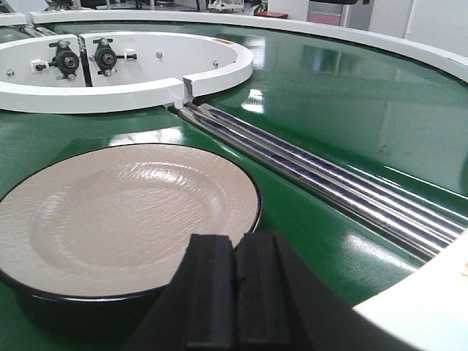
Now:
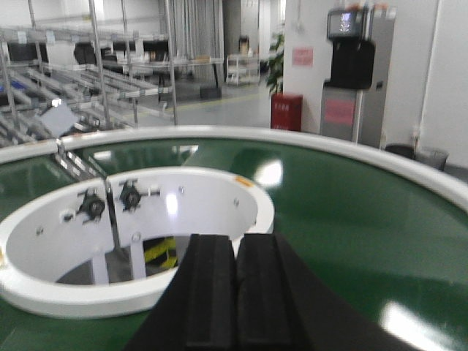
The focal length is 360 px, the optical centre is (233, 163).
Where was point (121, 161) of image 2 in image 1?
hidden
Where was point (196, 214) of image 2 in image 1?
hidden
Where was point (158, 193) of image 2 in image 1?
[135, 57]
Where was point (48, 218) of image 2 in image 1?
[19, 63]
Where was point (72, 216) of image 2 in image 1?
[44, 66]
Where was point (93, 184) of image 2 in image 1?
[66, 38]
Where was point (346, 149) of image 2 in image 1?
[329, 30]
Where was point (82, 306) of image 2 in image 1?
[57, 99]
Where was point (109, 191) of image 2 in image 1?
[83, 50]
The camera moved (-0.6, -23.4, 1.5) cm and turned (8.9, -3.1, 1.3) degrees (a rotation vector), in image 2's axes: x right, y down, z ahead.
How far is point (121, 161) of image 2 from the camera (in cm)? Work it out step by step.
Same point in image 1: hidden, so can't triangulate
Estimated depth ~ 132.9 cm
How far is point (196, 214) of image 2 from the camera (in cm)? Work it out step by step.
Same point in image 1: hidden, so can't triangulate
Estimated depth ~ 114.9 cm
